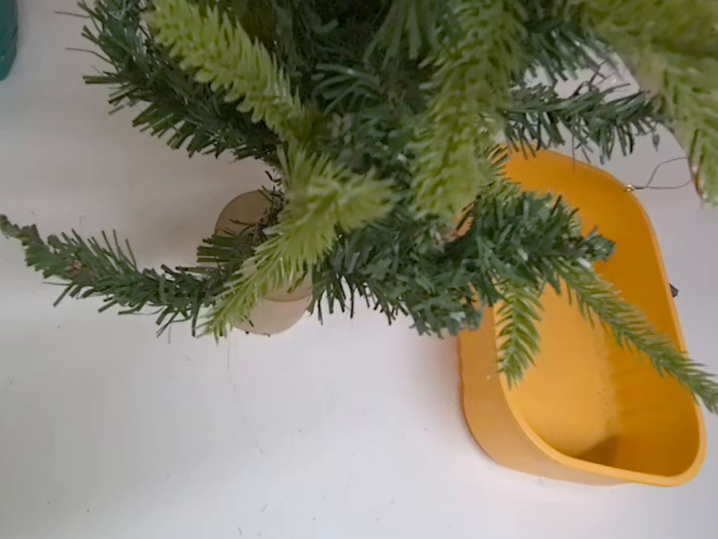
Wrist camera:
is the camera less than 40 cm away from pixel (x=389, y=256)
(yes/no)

Yes

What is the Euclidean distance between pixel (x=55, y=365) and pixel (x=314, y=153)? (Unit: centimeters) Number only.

24.1

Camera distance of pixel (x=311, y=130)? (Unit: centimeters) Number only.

16.0

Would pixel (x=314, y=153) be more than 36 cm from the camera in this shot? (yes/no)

No

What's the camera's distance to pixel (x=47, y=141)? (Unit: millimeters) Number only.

371

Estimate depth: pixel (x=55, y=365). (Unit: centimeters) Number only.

31.0

